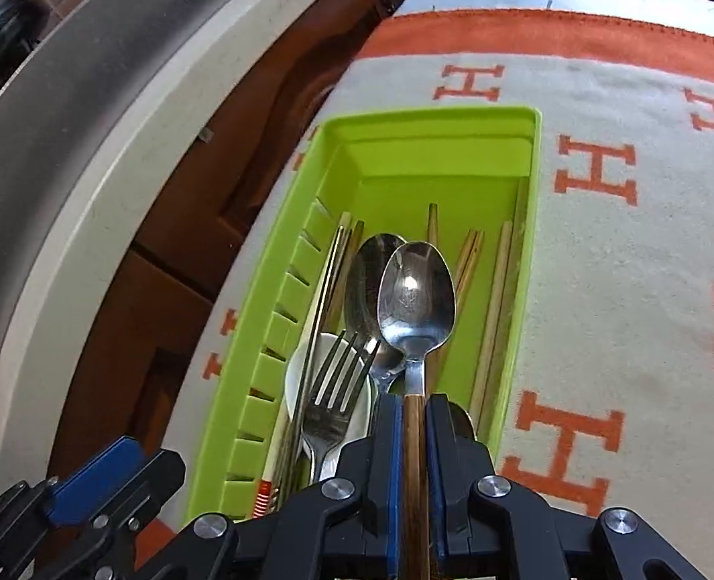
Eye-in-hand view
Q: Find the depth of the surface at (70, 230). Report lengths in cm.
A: Its depth is about 19.7 centimeters.
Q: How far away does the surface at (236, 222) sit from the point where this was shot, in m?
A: About 0.328 meters.
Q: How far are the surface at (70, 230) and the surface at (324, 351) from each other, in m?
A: Looks like 0.168 meters.
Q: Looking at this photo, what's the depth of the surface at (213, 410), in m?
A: Roughly 0.164 meters.
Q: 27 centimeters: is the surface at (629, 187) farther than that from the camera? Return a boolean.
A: false
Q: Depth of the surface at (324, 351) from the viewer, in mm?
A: It's 185 millimeters away.
